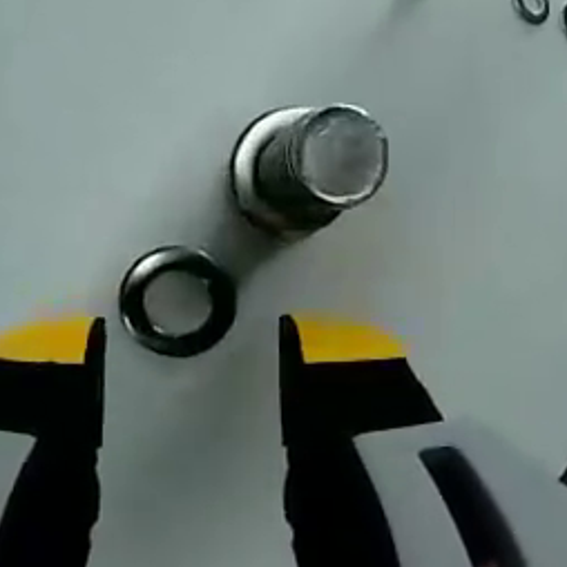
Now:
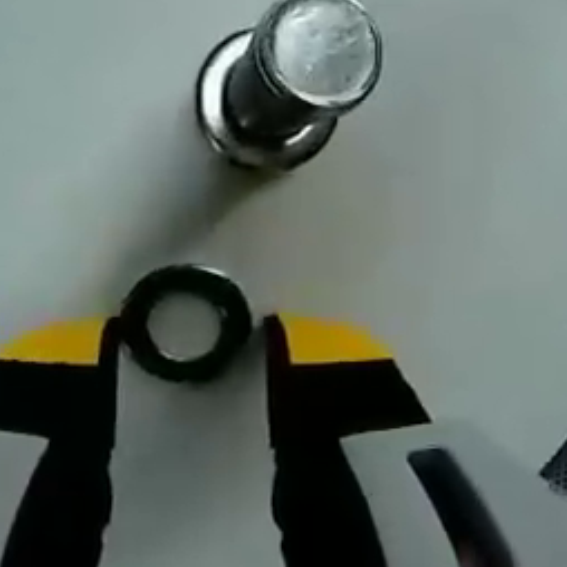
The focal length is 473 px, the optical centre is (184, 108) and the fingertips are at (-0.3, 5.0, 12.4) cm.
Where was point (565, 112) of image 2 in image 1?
[564, 143]
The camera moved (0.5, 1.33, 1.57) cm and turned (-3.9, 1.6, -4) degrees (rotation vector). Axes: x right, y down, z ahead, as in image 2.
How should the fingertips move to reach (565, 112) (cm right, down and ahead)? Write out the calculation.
Match in image 1: (564, 143)
Lens distortion: too large to triangulate
Depth ≈ 13.0 cm
Right of the camera ≈ 13.8 cm
Down from the camera ≈ 0.1 cm
Offset = (right, down, depth) − fingertips = (13.8, 0.1, 13.0) − (-0.3, 5.0, 12.4) = (14.1, -4.9, 0.6) cm
If I closed now, would that point be between the fingertips? no
